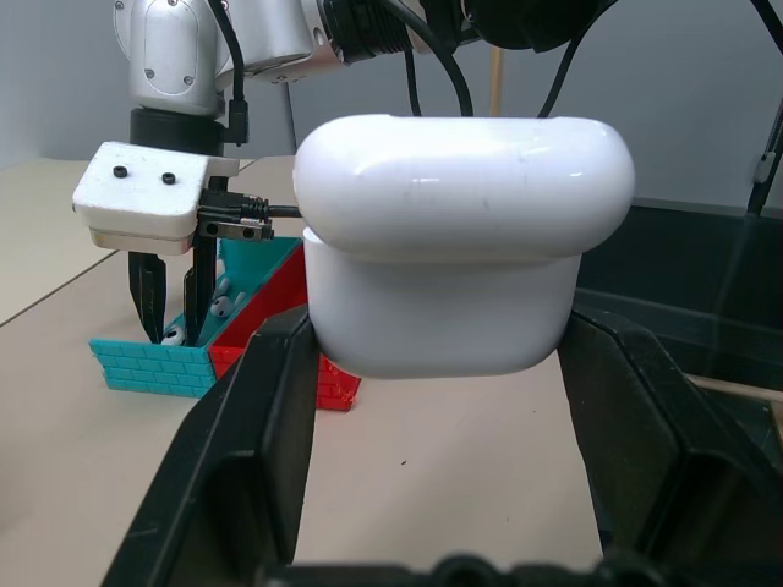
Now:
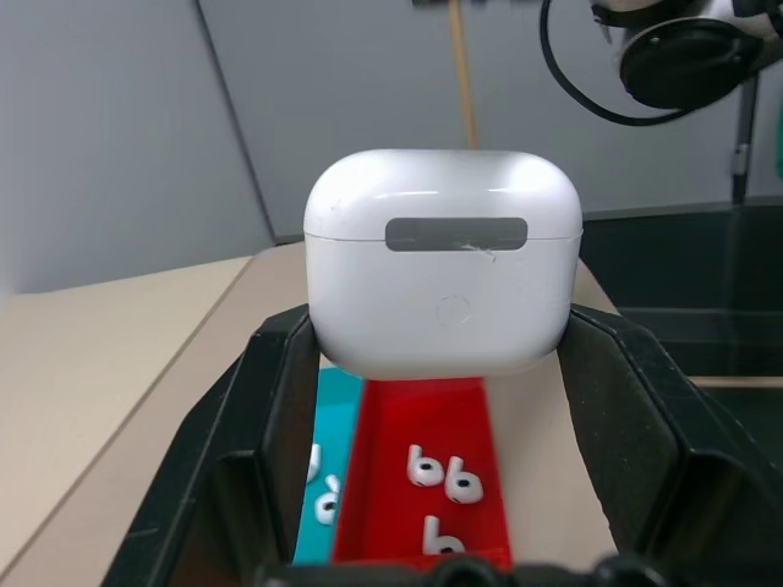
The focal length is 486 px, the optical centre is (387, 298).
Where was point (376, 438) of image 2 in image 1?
[300, 299]
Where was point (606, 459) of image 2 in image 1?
on the gripper
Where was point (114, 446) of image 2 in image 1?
[88, 276]
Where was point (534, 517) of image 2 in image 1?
hidden
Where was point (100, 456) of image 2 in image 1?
[75, 280]
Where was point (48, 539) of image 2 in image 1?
[18, 326]
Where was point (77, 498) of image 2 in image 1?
[48, 304]
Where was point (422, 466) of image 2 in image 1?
hidden
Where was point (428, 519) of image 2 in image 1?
hidden
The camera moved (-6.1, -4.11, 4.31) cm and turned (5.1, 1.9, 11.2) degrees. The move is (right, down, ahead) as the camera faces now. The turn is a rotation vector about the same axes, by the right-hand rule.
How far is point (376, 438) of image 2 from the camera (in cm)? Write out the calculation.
Match in image 1: (300, 299)
Lens distortion: small
With the camera's turn undone = (300, 299) rotated by (-5.1, -1.9, -11.2) degrees = (289, 361)
Disparity in x = 289 − 376 = -87 px
Pixels from centre = 289 − 387 = -98 px
Depth = (focal length × move right − pixels from centre × move ahead) / disparity = (486 × (-6.1) − (-98) × 4.31) / (-87) = (-2964.6 − (-422.38)) / (-87) = -2542.22 / (-87) = 29.2 cm
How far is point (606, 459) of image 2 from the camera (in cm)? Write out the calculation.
Match in image 1: it moves with the camera, so can't triangulate
Depth by eye ≈ 7.5 cm
